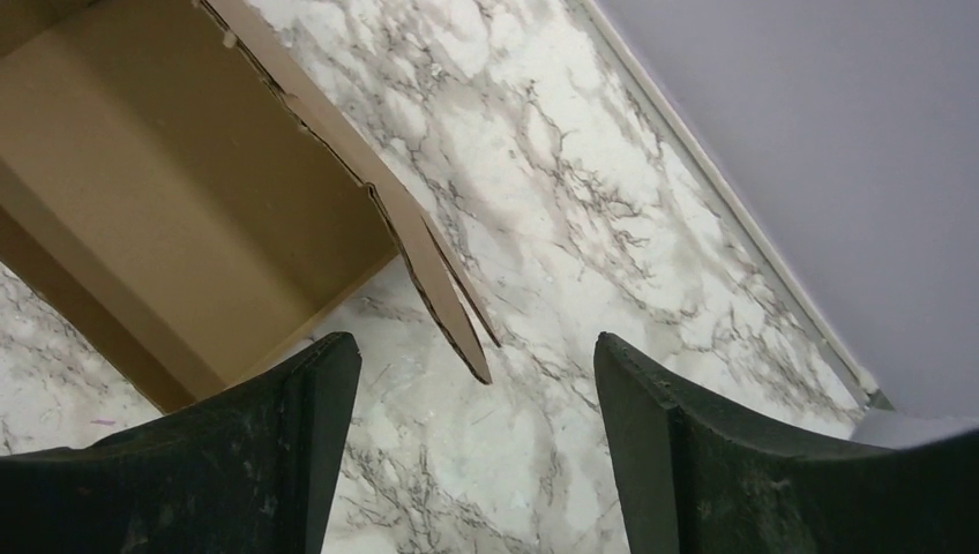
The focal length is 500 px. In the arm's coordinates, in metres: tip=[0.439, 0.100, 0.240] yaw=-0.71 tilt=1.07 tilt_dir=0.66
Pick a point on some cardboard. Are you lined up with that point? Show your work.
Cardboard: at (209, 210)
Going straight down, the gripper lands at: (380, 355)
Offset right in the image: about -0.115 m
Offset up in the image: about 0.096 m
Image right, in the arm's axes = (cos(yaw), sin(yaw)) = (cos(-0.71), sin(-0.71)) = (0.758, -0.652)
Image up, in the arm's axes = (-sin(yaw), cos(yaw)) = (0.652, 0.758)
Move = offset right * image right + offset up * image up = -0.115 * (0.758, -0.652) + 0.096 * (0.652, 0.758) = (-0.025, 0.148) m
Goal = tip + move = (0.439, 0.100) + (-0.025, 0.148) = (0.414, 0.248) m
Length of the move = sqrt((-0.025)^2 + 0.148^2) = 0.150 m
Lined up (within 0.02 m)? 0.150 >= 0.02, so no
